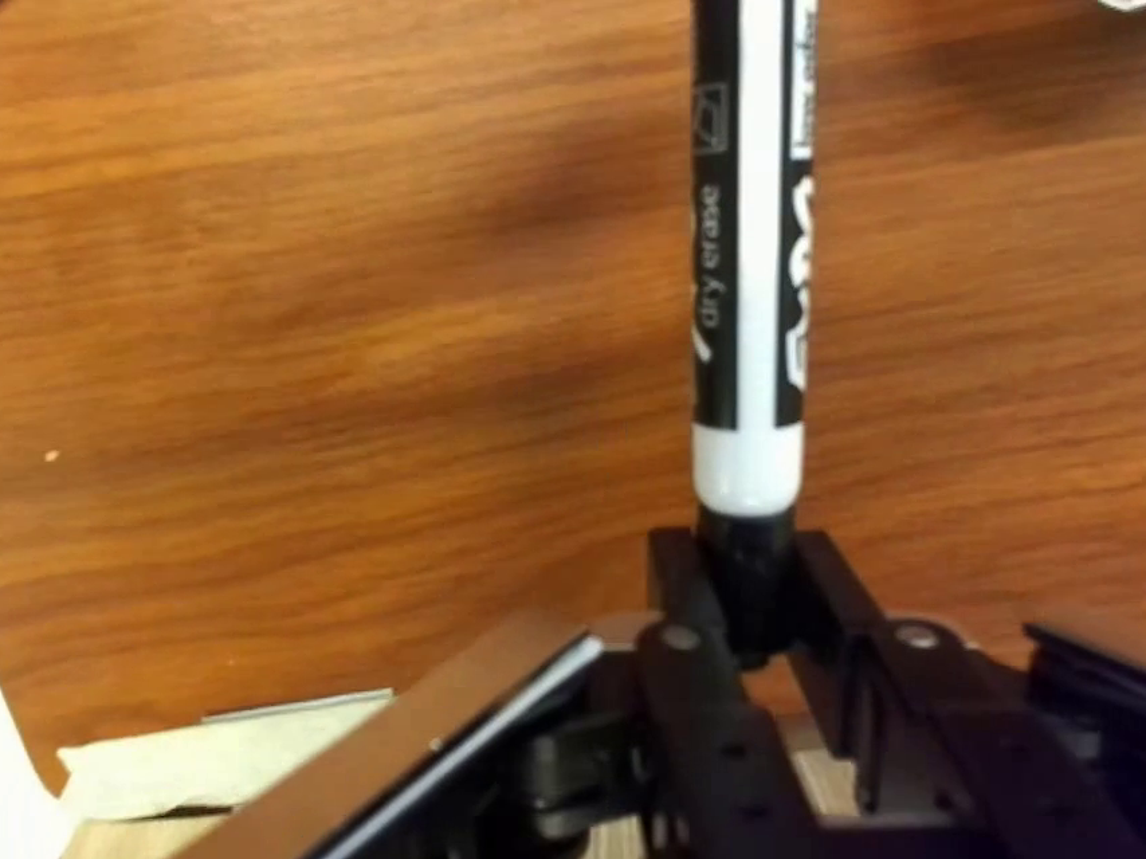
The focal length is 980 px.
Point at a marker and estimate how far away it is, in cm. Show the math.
Position in the image: (752, 95)
Endpoints: (693, 318), (807, 318)
Size in the image = 807 - 693 = 114 px
Real size ≈ 1.6 cm
Distance = focal length · real size / size in the image = 980 · 1.6 / 114 = 13.8 cm
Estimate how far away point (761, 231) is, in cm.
13.3
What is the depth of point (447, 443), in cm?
21.6
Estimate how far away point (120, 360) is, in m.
0.209
